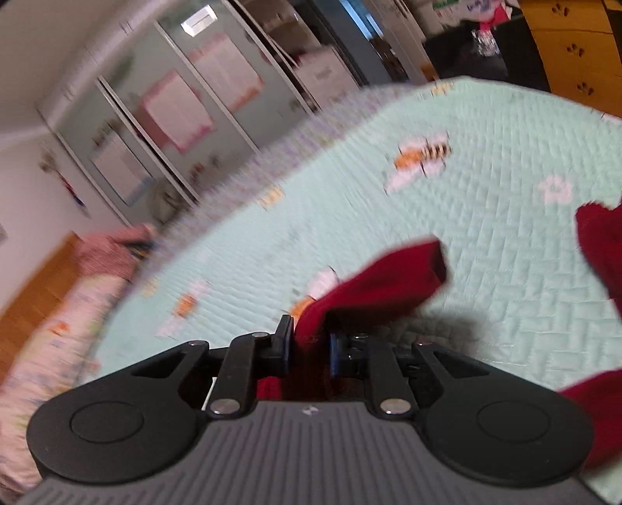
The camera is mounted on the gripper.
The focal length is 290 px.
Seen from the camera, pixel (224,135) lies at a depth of 2.15 m.
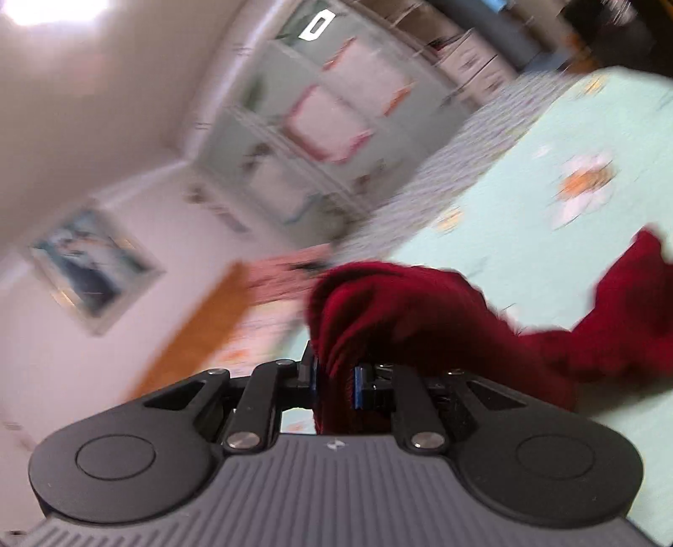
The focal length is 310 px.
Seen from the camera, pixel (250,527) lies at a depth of 0.03 m.
